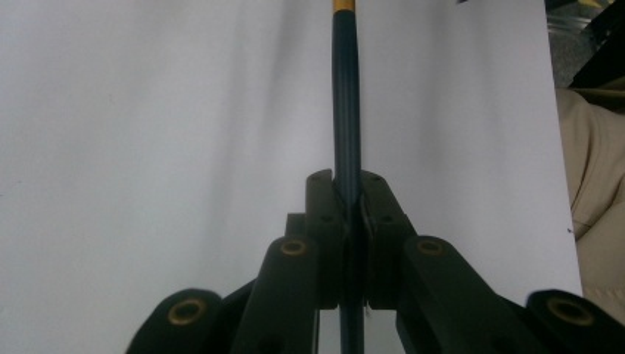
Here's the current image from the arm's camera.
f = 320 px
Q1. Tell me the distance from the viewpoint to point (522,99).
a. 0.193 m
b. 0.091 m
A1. a. 0.193 m

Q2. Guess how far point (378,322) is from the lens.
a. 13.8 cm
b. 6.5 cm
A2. a. 13.8 cm

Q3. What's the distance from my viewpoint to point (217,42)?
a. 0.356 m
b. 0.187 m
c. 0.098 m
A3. b. 0.187 m

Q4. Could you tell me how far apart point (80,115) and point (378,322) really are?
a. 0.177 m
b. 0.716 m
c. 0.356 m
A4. a. 0.177 m

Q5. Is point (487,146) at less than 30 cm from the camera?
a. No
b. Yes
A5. b. Yes

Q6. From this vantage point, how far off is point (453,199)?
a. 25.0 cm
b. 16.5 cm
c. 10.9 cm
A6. b. 16.5 cm

